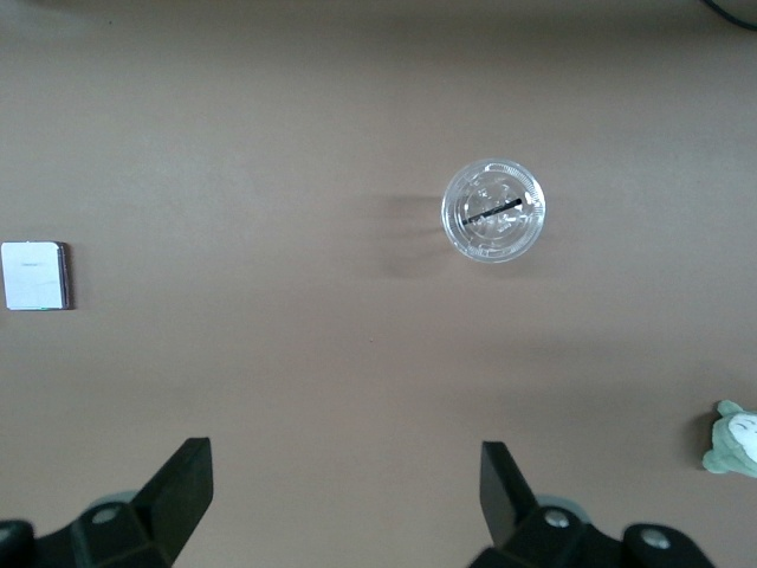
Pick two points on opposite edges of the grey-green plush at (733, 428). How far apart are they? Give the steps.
Real size ≈ 8.7 cm
Opposite edges: (728, 473), (736, 403)
Size in pixels = sqrt((736 - 728)^2 + (473 - 403)^2) = 70 px
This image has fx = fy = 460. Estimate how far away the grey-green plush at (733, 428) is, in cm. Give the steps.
Depth = focal length * real size / size in pixels = 460 * 8.7 / 70 = 57.2 cm
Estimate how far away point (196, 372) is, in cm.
59.7
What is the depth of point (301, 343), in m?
0.592
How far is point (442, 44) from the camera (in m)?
0.555
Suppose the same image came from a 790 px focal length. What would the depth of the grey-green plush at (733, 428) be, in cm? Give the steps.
Depth = focal length * real size / size in pixels = 790 * 8.7 / 70 = 98.2 cm
